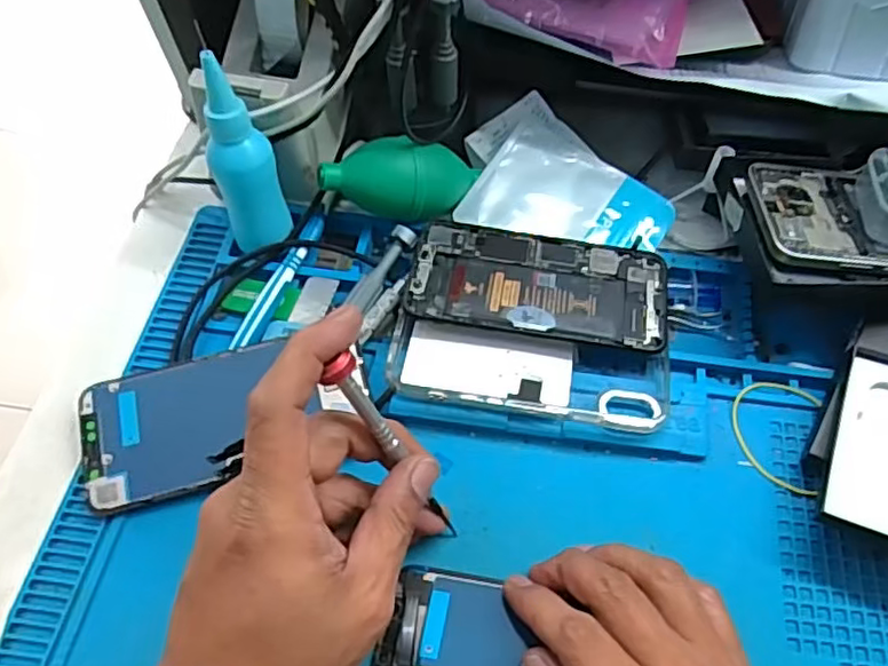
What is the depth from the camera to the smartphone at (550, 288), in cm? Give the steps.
Edge pixels: (414, 266), (666, 304)
True span across the line of sight ≈ 14.8 cm
Span in pixels = √((666 - 414)² + (304 - 266)²) = 255 px
Focal length ≈ 690 px
Distance = focal length × true span / span in pixels = 690 × 14.8 / 255 = 40.0 cm
